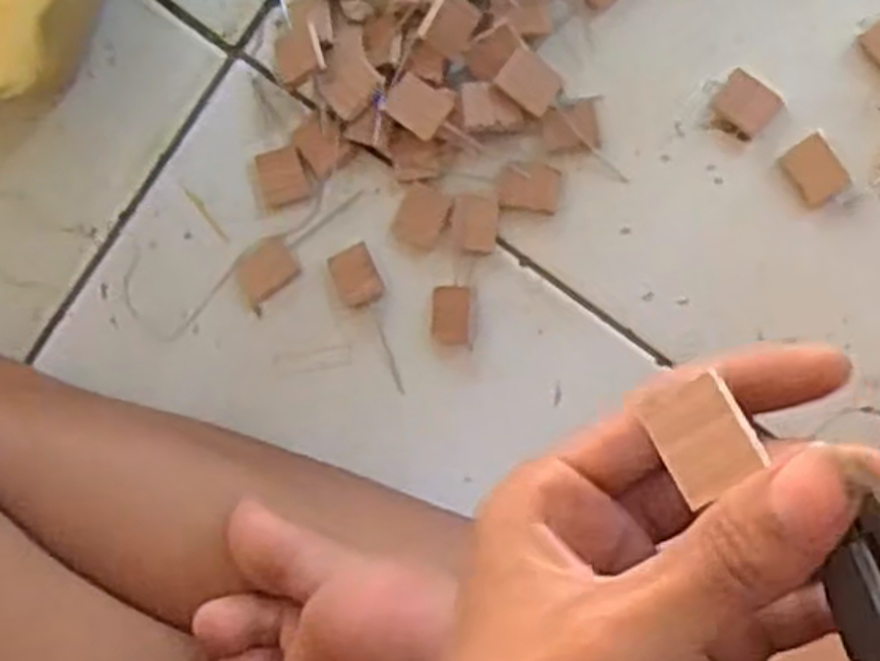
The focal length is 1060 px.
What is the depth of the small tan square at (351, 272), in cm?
45.7
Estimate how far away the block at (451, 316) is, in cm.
45.1
